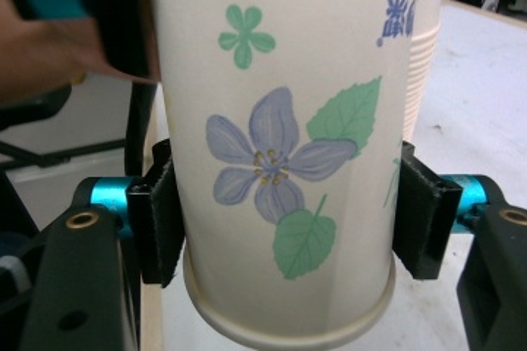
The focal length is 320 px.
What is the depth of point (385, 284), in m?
0.091
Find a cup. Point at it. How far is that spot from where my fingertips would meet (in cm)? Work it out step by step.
Where the fingertips would meet: at (279, 193), depth ≈ 11.2 cm
Cup: at (286, 69), depth ≈ 6.1 cm
Ahead = object depth - fingertip depth = 6.1 - 11.2 = -5.1 cm
Right of the fingertips ≈ -0.3 cm
Down from the fingertips ≈ -2.7 cm
Straight-line distance = sqrt(ahead^2 + right^2 + down^2) = sqrt((-5.1)^2 + (-0.3)^2 + (-2.7)^2) = 5.8 cm
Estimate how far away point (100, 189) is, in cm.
8.5
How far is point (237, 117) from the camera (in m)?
0.066
